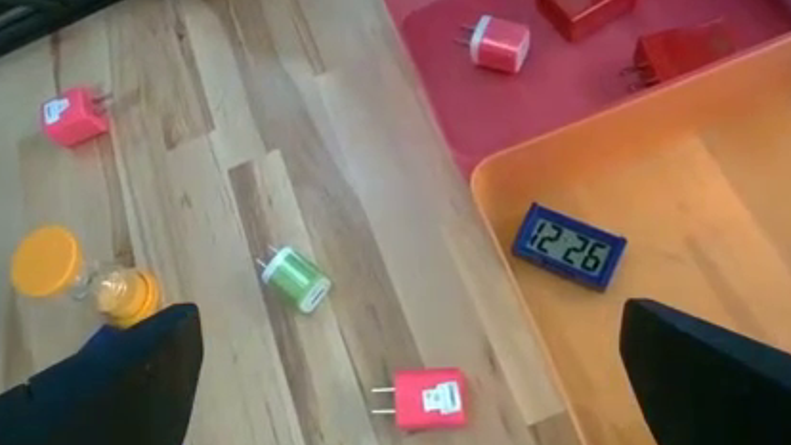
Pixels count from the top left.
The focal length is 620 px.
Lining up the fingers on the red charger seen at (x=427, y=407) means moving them 2.4 centimetres right and 16.7 centimetres down.
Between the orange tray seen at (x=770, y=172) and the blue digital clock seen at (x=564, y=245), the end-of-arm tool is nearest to the blue digital clock.
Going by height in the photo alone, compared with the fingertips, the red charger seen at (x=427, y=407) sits lower.
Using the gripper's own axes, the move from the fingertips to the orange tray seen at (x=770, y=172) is 24.3 centimetres right, 5.3 centimetres down and 27.4 centimetres forward.
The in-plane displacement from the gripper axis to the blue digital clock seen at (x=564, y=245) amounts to 11.3 centimetres right and 9.6 centimetres down.
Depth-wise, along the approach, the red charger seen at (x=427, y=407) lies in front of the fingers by 19.3 centimetres.
